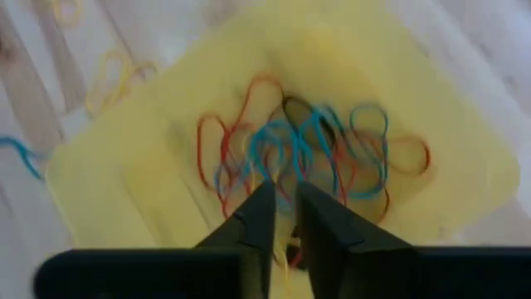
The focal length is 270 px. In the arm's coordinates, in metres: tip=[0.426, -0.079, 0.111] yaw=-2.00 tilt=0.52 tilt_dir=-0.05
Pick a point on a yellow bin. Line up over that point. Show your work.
Yellow bin: pixel (342, 55)
Where the gripper would land: (307, 188)
Error right in the picture ≈ 0.032 m
Error up in the picture ≈ 0.113 m
Picture right, in the arm's axes = (cos(yaw), sin(yaw)) = (cos(-2.00), sin(-2.00)) = (-0.416, -0.909)
Picture up, in the arm's axes = (-sin(yaw), cos(yaw)) = (0.909, -0.416)
Move = error right × picture right + error up × picture up = 0.032 × (-0.416, -0.909) + 0.113 × (0.909, -0.416) = (0.089, -0.076) m
Target = tip + move = (0.426, -0.079) + (0.089, -0.076) = (0.515, -0.155) m
Distance to move = √(0.089² + (-0.076)²) = 0.117 m
Lined up before the move (within 0.02 m)? 0.117 ≥ 0.02, so no
